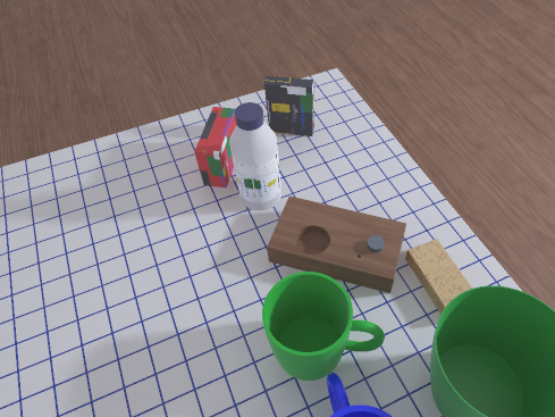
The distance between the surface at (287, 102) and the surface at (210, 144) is 12.3 cm.
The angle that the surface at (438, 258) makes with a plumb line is 90 deg.
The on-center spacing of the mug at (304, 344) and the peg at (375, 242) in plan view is 12.5 cm.
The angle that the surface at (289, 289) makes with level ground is 88 deg.
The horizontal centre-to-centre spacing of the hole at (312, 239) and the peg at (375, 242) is 6.9 cm.
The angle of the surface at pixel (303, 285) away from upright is 2 deg.
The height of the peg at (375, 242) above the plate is 0.7 cm.
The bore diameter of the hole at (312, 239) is 3.8 cm.
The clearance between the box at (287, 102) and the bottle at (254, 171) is 8.6 cm.
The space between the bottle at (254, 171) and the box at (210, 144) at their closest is 2.0 cm.
